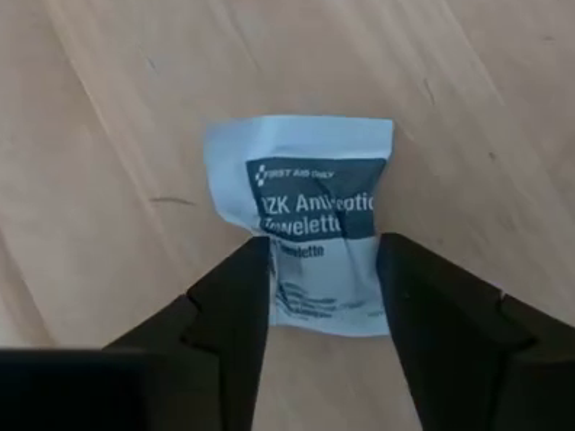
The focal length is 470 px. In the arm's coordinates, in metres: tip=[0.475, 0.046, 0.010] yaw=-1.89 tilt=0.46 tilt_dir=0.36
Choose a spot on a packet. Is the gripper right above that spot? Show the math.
Packet: pixel (314, 224)
Going straight down, the gripper lands at: (322, 251)
Gap right in the image ≈ -0.001 m
Gap up in the image ≈ 0.007 m
Image right, in the arm's axes = (cos(yaw), sin(yaw)) = (cos(-1.89), sin(-1.89)) = (-0.314, -0.949)
Image up, in the arm's axes = (-sin(yaw), cos(yaw)) = (0.949, -0.314)
Move = gap right · image right + gap up · image up = -0.001 · (-0.314, -0.949) + 0.007 · (0.949, -0.314) = (0.007, -0.001) m
New position = tip + move = (0.475, 0.046) + (0.007, -0.001) = (0.482, 0.045) m
Length of the move = √(0.007² + (-0.001)²) = 0.007 m
Lined up (within 0.02 m)? 0.007 < 0.02, so yes
